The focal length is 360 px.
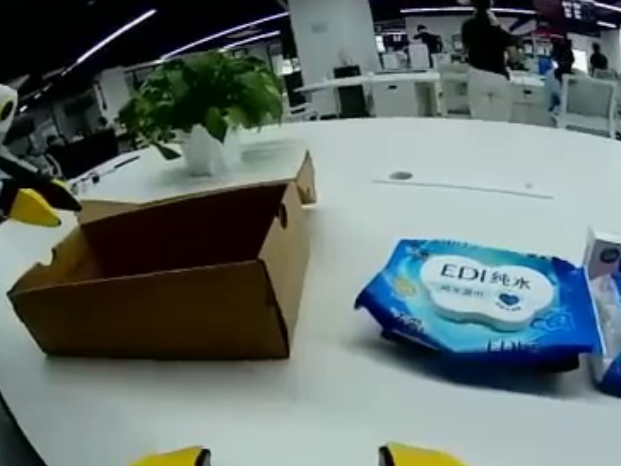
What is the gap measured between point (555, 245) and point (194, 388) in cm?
39.8

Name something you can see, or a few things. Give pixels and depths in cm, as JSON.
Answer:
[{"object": "blue packs", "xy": [481, 298], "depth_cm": 23.7}]

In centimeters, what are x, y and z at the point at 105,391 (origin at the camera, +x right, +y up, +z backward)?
(-18.0, -13.3, -25.6)

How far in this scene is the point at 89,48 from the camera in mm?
4565

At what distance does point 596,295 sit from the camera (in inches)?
8.18

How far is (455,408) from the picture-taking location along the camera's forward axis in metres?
0.199

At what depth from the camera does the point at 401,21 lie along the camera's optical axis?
5.351 meters

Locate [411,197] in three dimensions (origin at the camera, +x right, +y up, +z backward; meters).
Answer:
(0.145, 0.053, -0.507)

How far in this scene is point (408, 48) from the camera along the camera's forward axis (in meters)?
4.793

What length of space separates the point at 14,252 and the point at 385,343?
3.103 feet

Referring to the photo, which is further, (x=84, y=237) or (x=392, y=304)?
(x=84, y=237)

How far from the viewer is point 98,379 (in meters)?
0.271

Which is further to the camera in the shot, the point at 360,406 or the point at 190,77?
the point at 190,77

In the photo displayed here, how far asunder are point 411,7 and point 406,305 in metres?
6.560

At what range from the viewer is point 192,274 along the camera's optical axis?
0.773 feet

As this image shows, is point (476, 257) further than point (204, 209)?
No

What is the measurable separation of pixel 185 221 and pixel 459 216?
331 millimetres

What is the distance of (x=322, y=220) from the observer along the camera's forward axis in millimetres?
483
